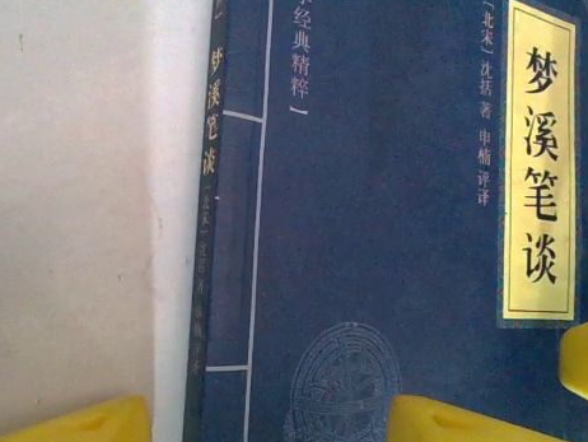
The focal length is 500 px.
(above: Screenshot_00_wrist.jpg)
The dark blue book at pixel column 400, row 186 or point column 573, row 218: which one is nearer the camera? Between point column 573, row 218 and the dark blue book at pixel column 400, row 186, the nearer to the camera turns out to be the dark blue book at pixel column 400, row 186.
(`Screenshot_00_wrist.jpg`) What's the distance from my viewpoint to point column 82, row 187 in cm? The estimated depth of point column 82, row 187 from the camera is 8.7 centimetres.
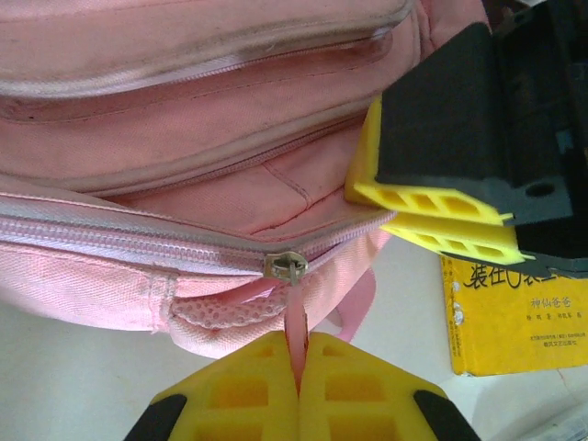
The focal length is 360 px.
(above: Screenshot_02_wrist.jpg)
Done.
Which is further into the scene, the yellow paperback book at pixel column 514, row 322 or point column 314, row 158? Of the yellow paperback book at pixel column 514, row 322 and point column 314, row 158, the more remote from the camera is the yellow paperback book at pixel column 514, row 322.
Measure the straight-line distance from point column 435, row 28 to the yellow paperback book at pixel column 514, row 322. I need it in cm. The direct distance between point column 435, row 28 and the yellow paperback book at pixel column 514, row 322 works out to 17.6 centimetres.
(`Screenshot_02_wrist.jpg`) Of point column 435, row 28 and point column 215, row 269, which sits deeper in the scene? Of point column 435, row 28 and point column 215, row 269, the one sitting further away is point column 435, row 28.
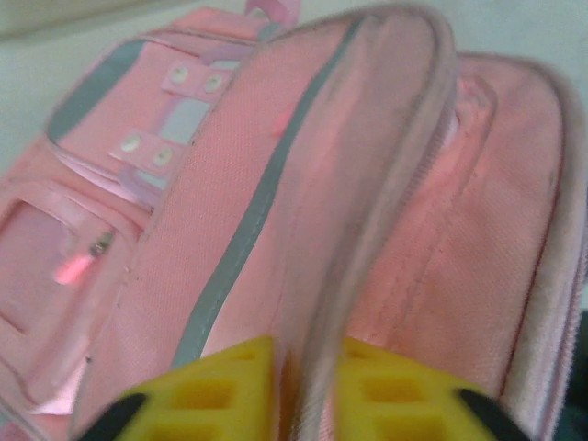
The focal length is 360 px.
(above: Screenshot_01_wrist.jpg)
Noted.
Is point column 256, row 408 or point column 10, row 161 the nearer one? Checking point column 256, row 408 against point column 10, row 161, the one with less depth is point column 256, row 408.
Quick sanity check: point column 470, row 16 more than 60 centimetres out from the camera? no
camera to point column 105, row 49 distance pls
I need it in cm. The picture puts point column 105, row 49 at a depth of 38.1 centimetres.
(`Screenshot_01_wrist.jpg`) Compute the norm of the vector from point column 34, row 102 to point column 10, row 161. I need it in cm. Between point column 34, row 102 and point column 10, row 161, the distance is 6.6 centimetres.
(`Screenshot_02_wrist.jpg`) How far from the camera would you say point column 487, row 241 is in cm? The camera is separated from point column 487, row 241 by 11.6 centimetres.
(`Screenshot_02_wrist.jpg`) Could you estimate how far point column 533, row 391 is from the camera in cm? Point column 533, row 391 has a depth from the camera of 23.0 centimetres.
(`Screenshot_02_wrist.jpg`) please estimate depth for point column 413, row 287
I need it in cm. The distance from the camera to point column 413, row 287 comes out to 21.8 centimetres.
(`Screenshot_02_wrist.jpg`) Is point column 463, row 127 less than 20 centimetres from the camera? yes
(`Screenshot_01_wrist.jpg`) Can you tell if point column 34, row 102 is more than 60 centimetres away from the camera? no
